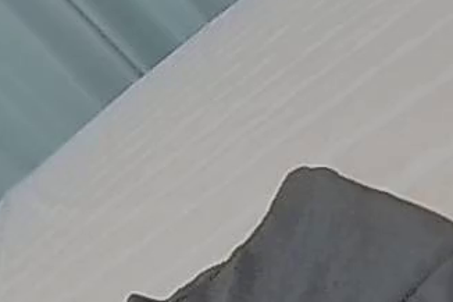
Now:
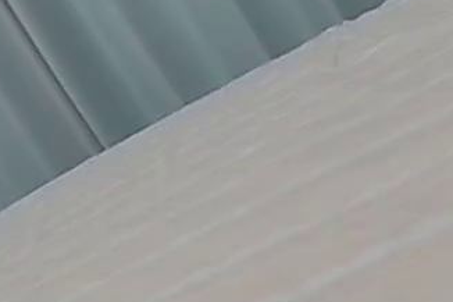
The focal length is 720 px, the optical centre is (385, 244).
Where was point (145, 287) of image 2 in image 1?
[211, 144]
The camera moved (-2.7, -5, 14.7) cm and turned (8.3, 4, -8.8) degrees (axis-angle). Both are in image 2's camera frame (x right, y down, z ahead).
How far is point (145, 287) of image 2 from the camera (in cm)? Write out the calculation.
Match in image 1: (211, 144)
Lens distortion: too large to triangulate
Depth ~ 45.4 cm
